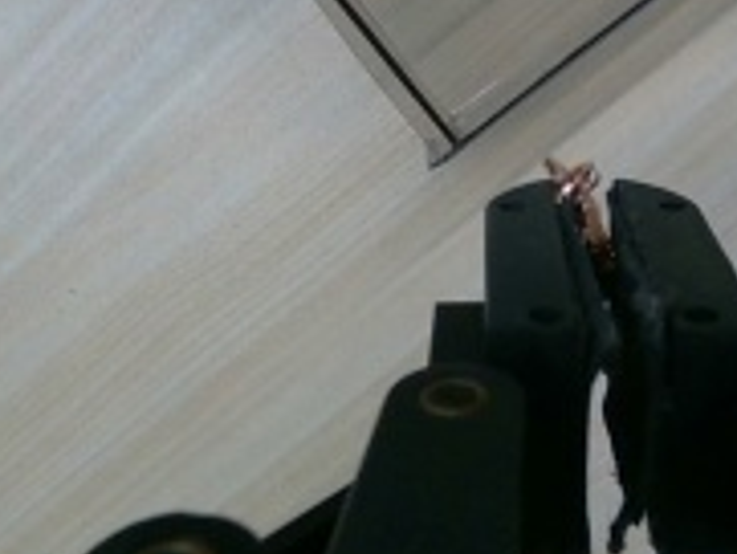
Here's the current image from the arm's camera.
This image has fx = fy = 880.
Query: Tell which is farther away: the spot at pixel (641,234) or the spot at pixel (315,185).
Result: spot at pixel (315,185)
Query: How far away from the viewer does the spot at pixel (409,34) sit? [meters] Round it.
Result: 0.21
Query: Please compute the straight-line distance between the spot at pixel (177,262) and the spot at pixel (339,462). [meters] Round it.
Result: 0.06
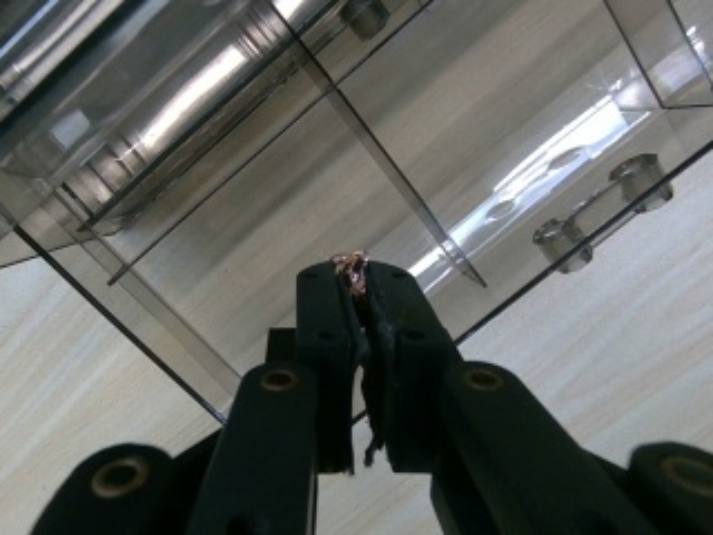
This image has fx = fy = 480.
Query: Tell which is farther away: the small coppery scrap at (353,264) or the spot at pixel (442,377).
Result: small coppery scrap at (353,264)
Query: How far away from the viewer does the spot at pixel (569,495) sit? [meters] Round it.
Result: 0.05
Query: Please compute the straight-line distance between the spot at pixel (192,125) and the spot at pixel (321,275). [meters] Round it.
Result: 0.08
